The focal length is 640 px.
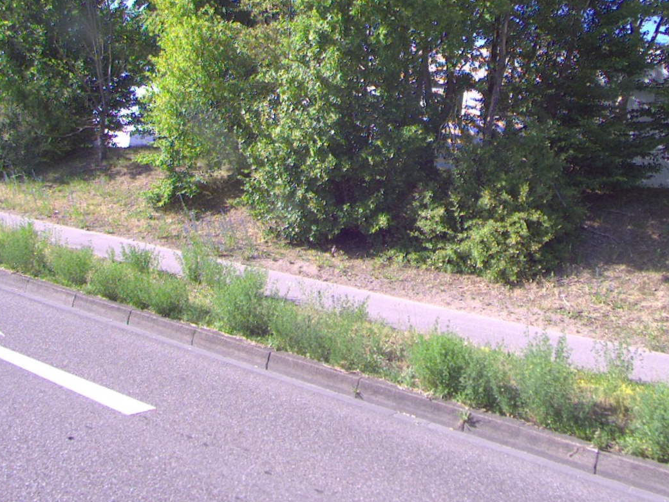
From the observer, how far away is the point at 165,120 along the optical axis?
14.4 m

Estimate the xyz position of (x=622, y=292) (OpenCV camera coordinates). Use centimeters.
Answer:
(445, 62, 970)

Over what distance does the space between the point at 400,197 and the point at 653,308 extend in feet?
15.6

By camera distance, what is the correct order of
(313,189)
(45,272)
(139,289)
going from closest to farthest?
(139,289), (45,272), (313,189)

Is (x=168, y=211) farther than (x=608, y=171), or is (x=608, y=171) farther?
(x=168, y=211)

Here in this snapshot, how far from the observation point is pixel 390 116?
1148 cm

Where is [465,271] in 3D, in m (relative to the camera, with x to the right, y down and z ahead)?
(2.25, 0.33, 10.83)

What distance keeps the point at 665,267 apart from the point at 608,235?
1.29 meters

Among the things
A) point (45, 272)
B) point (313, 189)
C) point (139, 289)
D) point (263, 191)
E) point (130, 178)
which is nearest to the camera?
point (139, 289)

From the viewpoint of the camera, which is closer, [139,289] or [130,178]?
[139,289]

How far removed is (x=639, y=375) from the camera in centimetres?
665

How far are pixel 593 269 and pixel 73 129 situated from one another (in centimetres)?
1762

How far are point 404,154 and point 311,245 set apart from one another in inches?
103

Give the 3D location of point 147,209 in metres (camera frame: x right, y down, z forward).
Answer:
(-4.56, -1.00, 15.66)

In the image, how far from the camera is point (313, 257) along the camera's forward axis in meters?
12.0

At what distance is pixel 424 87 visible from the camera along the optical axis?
14303 mm

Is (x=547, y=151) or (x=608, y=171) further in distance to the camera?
(x=608, y=171)

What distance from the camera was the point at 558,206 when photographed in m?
11.1

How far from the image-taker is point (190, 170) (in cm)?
1623

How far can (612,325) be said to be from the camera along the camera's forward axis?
8709 millimetres

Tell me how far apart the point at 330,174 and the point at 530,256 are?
3721 millimetres

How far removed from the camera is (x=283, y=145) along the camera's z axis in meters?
11.6

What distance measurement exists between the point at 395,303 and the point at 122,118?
19.6 m
